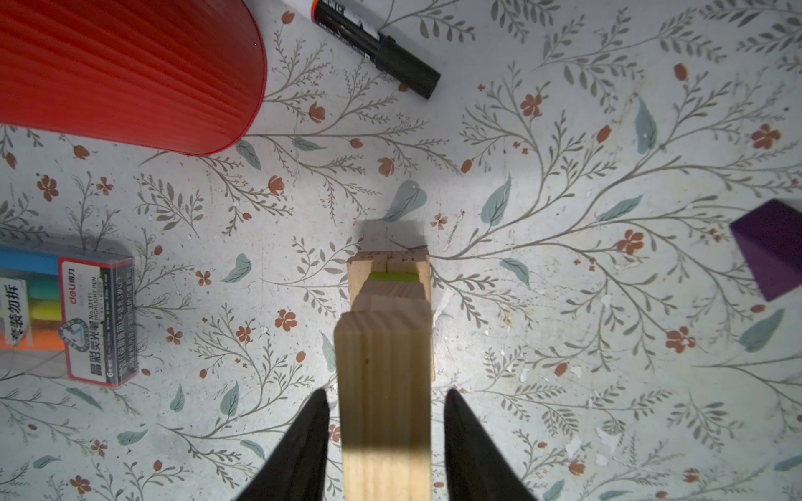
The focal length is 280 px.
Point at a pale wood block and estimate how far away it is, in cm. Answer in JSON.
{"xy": [380, 340], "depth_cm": 8.3}
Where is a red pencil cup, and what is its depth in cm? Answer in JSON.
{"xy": [138, 72], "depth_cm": 11.0}
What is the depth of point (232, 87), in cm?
15.7
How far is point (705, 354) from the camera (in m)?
0.194
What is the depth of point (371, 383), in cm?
8.5
